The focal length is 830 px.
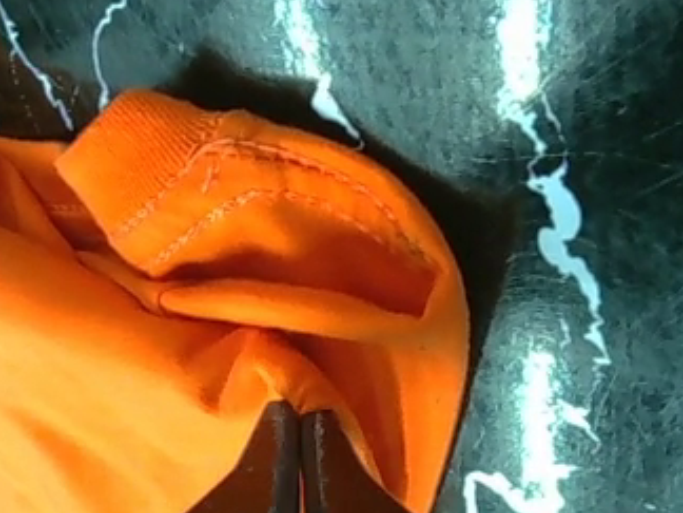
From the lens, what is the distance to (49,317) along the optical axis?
0.17 m

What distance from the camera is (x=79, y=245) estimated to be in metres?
0.19

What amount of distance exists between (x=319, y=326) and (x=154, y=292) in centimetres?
3.9

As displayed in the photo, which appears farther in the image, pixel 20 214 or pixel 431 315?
pixel 20 214

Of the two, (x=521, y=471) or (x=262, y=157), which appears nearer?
(x=262, y=157)

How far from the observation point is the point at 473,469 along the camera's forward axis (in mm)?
178

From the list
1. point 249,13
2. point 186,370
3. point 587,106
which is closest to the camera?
point 587,106

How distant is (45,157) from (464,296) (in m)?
0.10

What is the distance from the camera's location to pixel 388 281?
0.14 m

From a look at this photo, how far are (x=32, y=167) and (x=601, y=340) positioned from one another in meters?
0.13

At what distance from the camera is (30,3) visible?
164 mm

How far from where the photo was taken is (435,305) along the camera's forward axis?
13.8cm

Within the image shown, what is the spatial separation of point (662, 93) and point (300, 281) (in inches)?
2.67

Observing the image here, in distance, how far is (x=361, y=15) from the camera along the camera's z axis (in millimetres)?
127

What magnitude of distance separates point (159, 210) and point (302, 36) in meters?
0.04

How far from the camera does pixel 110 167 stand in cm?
15.1

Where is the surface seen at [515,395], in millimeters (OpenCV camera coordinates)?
(33, 27, 157)

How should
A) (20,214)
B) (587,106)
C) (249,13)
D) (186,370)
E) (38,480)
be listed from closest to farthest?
(587,106) < (249,13) < (186,370) < (20,214) < (38,480)

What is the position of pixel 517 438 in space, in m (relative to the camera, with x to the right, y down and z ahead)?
(0.035, 0.036, 0.164)

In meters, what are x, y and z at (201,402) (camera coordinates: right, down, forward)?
(-0.027, 0.029, 0.159)

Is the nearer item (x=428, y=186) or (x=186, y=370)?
(x=428, y=186)

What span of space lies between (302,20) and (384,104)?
1.9cm

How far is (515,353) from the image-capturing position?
0.15m
